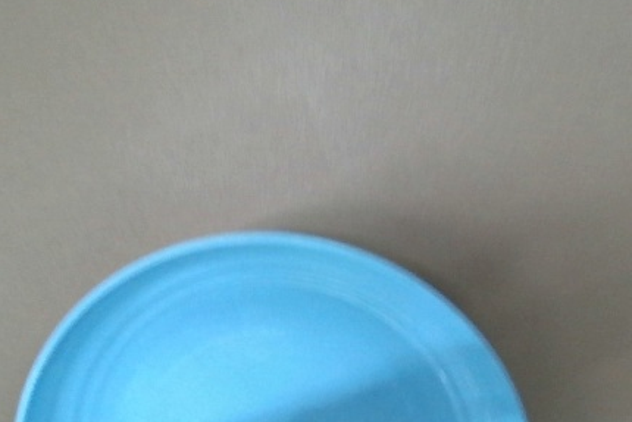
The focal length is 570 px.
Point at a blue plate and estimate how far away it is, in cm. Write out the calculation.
Location: (246, 350)
Edges: (24, 394), (524, 417)
Span in the image = √((524 − 24)² + (417 − 394)²) = 501 px
True span ≈ 18.3 cm
Distance from the camera = focal length × true span ÷ span in the image = 570 × 18.3 ÷ 501 = 20.8 cm
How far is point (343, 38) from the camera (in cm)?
20.7
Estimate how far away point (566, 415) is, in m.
0.226
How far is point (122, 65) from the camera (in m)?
0.213
